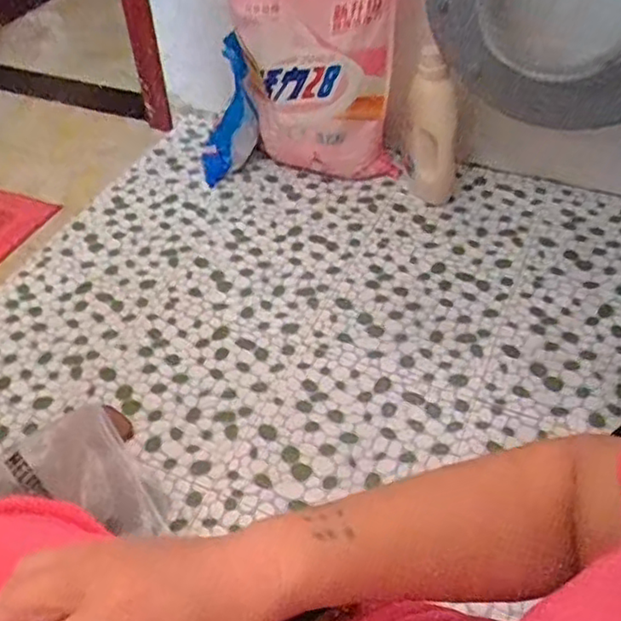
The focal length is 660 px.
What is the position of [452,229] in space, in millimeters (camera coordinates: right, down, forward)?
(298, -169, 1389)

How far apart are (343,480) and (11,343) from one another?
25.45 inches

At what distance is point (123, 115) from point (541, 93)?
50.69 inches

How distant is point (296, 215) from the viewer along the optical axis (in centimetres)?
141.1

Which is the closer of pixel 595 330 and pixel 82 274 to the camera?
pixel 595 330

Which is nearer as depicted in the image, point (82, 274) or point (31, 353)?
point (31, 353)

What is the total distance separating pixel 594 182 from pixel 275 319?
843mm

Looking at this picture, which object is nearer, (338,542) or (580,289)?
(338,542)

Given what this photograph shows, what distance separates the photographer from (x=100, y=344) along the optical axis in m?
1.174

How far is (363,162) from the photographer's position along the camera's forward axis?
1497 mm

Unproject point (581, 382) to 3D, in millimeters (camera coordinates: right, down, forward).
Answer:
(446, 118, 1092)

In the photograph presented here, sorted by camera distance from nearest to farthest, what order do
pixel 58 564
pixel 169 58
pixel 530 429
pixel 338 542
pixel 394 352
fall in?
pixel 58 564 → pixel 338 542 → pixel 530 429 → pixel 394 352 → pixel 169 58

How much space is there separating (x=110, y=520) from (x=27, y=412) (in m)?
0.331

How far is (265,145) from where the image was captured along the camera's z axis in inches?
60.40

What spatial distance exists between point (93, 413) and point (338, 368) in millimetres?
398

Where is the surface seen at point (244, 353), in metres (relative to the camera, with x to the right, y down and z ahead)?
(-0.115, 0.075, 1.147)

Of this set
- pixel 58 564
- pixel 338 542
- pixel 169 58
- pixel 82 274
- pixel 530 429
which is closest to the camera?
pixel 58 564

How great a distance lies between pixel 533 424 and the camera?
1023 millimetres

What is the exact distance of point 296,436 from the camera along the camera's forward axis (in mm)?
1016

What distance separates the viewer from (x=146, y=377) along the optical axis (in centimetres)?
110.8

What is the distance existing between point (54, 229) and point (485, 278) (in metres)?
0.906

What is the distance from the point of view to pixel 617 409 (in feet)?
3.431

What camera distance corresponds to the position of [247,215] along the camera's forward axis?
1.437 meters
